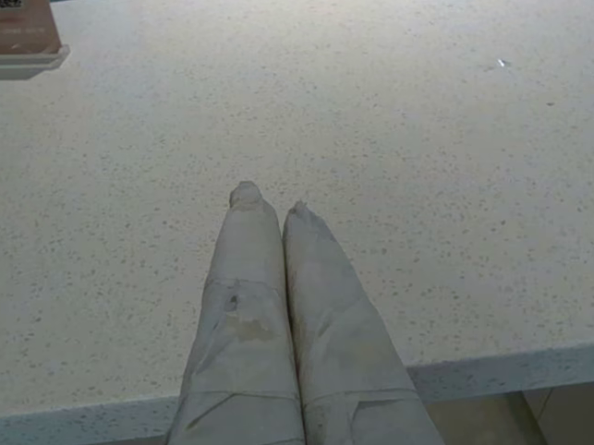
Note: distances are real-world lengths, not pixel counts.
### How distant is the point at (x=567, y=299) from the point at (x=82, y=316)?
28.5cm

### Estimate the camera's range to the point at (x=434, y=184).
43.4cm

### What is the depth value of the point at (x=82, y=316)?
34.4cm

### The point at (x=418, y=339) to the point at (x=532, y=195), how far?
15.3cm

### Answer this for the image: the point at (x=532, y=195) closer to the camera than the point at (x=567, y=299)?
no

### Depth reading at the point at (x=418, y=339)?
33.3cm

